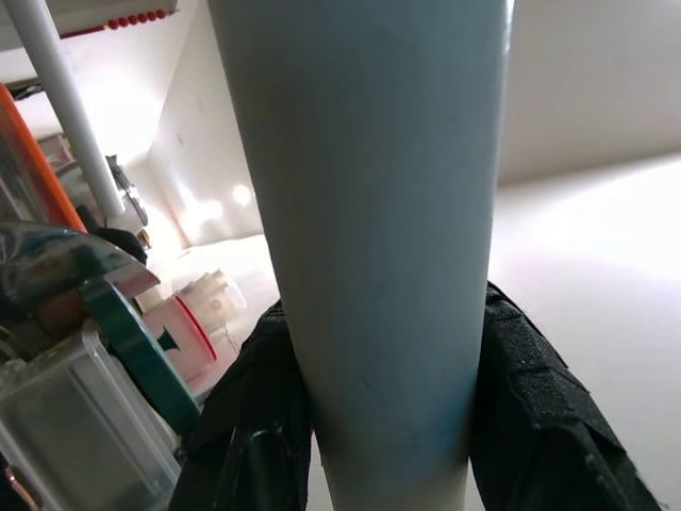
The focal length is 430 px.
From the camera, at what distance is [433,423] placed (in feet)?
0.218

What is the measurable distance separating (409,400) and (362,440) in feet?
0.040

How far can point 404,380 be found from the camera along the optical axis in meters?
0.061

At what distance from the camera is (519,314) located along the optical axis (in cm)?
7.5

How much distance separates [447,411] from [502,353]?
0.012 m

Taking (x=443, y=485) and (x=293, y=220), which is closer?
(x=293, y=220)

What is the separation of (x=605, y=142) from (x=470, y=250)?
0.929 meters

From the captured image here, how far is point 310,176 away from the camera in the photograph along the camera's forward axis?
52 millimetres

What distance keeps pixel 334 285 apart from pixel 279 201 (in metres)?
0.013

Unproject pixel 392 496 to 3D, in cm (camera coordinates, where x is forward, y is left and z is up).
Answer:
(7.7, -0.9, -4.3)

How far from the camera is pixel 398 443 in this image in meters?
0.068

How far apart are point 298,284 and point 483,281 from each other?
0.026 m

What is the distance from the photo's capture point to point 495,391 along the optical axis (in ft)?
0.215

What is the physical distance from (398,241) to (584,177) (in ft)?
3.018

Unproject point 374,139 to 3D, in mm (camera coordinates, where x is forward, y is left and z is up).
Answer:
(50, -4, 13)

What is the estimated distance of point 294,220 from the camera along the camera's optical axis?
0.056m

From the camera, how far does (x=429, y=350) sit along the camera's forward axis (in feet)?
0.194

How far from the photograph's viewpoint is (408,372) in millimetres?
60

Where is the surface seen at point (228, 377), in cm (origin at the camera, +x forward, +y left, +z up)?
(7.0, 1.8, -2.0)

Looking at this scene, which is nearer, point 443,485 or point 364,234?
point 364,234
